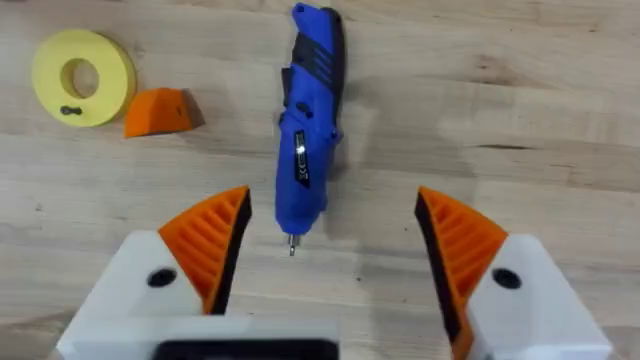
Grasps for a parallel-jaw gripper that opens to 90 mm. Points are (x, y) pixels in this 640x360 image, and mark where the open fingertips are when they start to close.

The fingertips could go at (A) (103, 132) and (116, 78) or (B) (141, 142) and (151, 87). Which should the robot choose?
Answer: B

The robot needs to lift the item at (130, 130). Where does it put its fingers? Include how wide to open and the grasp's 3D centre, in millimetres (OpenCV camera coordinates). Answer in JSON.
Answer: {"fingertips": [[112, 124], [188, 104]], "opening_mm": 67, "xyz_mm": [-143, -49, 300]}

